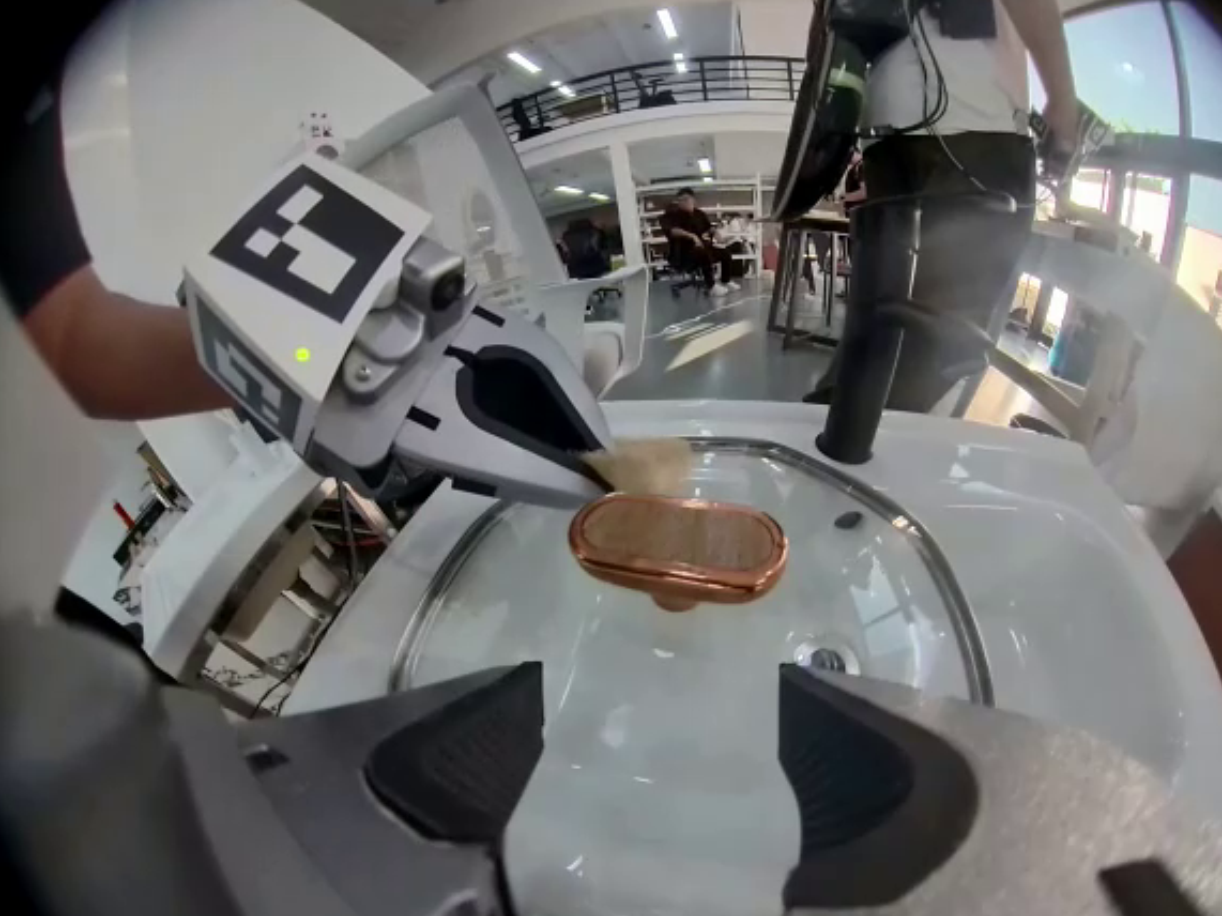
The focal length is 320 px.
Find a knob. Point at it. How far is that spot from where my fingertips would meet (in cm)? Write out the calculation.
Where the fingertips would meet: pixel (638, 655), depth ≈ 10.7 cm
Knob: pixel (675, 548), depth ≈ 10.4 cm
Forward = object depth − fingertip depth = 10.4 − 10.7 = -0.3 cm
Right of the fingertips ≈ 1.3 cm
Down from the fingertips ≈ -3.8 cm
Distance = √(forward² + right² + down²) = √((-0.3)² + 1.3² + (-3.8)²) = 4.0 cm
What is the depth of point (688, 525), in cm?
11.0
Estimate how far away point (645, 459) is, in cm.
16.3
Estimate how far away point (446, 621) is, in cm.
17.2
